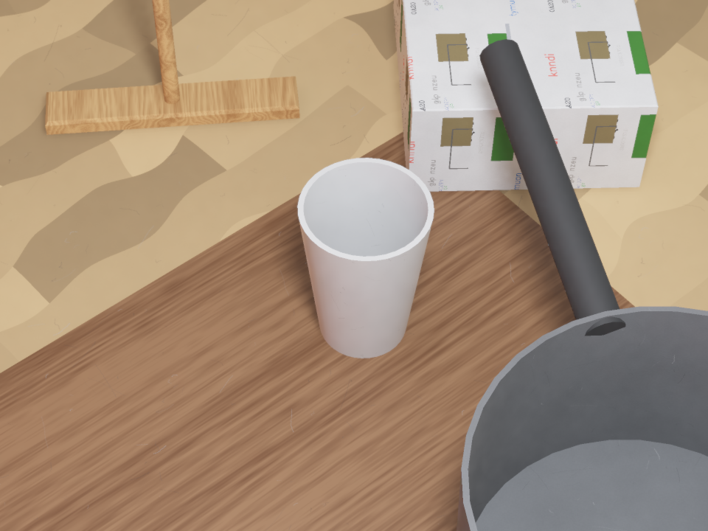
Q: Depth reading at the cup seen at x=364, y=226? I need it in millimetres. Leave out the unit.
A: 847
Q: What distance separates the point at x=671, y=384 from the camera? I need it in millimetres. Leave out the unit.
A: 777
Q: Estimate the camera's range to the box seen at x=567, y=75. I need it in millimetres. Leave out the unit.
A: 897
Q: From where the camera is, is the point at x=4, y=49 the more distant one compared to the point at x=497, y=440? Reply YES or NO.
A: YES.
Q: How far is the point at x=628, y=15 from me, looking through this camera? I need it in millimetres. Leave out the unit.
A: 930
Q: Depth estimate for the point at x=358, y=104, please. I need it in millimetres. Leave out the unit.
A: 982
Q: Please compute the straight-line distance between the point at x=628, y=15 and the box seen at x=567, y=75. I need it in millimetres. Leave out the unit.
A: 67
